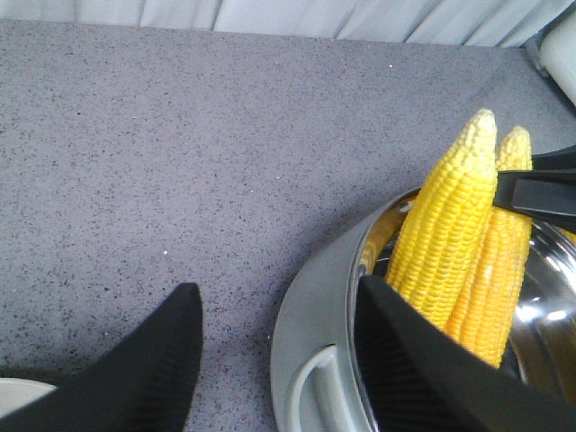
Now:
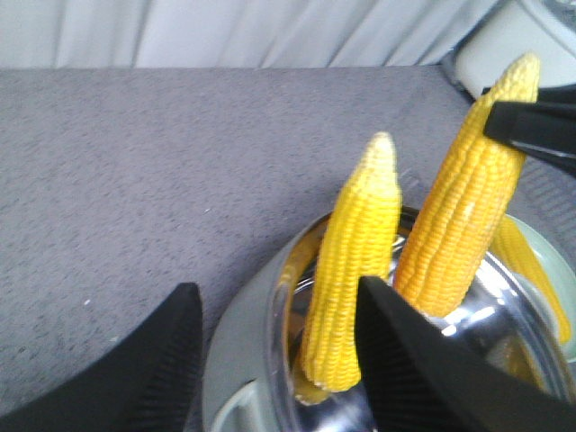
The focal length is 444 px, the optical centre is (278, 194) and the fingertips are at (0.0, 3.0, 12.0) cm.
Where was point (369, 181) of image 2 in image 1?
[466, 159]
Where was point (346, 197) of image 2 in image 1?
[440, 174]
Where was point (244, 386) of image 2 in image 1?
[324, 349]
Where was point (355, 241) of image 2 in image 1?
[444, 221]
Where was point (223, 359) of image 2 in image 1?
[296, 323]
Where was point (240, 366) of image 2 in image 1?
[318, 330]
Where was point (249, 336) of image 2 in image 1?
[327, 302]
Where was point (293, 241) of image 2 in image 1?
[376, 215]
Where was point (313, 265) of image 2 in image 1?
[393, 241]
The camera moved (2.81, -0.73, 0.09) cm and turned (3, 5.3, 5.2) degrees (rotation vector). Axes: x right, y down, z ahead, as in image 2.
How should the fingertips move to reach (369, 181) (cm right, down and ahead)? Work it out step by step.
In image 1: (466, 159)
Lens distortion: small
With the camera's turn undone = (466, 159) rotated by (-3, -5.3, -5.2) degrees = (416, 169)
Disparity in x = 416 - 369 = 47 px
Pixels from centre = 416 - 278 = 138 px
Depth = (focal length × move right - pixels from centre × move ahead) / disparity = (444 × 2.81 - 138 × 0.09) / 47 = (1247.64 - 12.42) / 47 = 1235.22 / 47 = 26.3 cm
Right of the camera = (x - centre x) × depth / focal length = (369 - 278) × 26.3 / 444 = 5.4 cm
Down from the camera = (y - centre y) × depth / focal length = (181 - 194) × 26.3 / 444 = -0.8 cm
Offset = (right, down, depth) - fingertips = (5.4, -0.8, 26.3) - (0.0, 3.0, 12.0) = (5.4, -3.8, 14.3) cm
Would closing now pinch that exact spot? no
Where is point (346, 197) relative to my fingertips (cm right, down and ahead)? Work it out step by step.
In image 1: (440, 174)
Lens distortion: small
With the camera's turn undone = (440, 174) rotated by (-3, -5.3, -5.2) degrees = (393, 185)
Disparity in x = 393 - 346 = 47 px
Pixels from centre = 393 - 278 = 115 px
Depth = (focal length × move right - pixels from centre × move ahead) / disparity = (444 × 2.81 - 115 × 0.09) / 47 = (1247.64 - 10.35) / 47 = 1237.29 / 47 = 26.3 cm
Right of the camera = (x - centre x) × depth / focal length = (346 - 278) × 26.3 / 444 = 4.0 cm
Down from the camera = (y - centre y) × depth / focal length = (197 - 194) × 26.3 / 444 = 0.2 cm
Offset = (right, down, depth) - fingertips = (4.0, 0.2, 26.3) - (0.0, 3.0, 12.0) = (4.0, -2.8, 14.3) cm
Would closing now pinch that exact spot? no
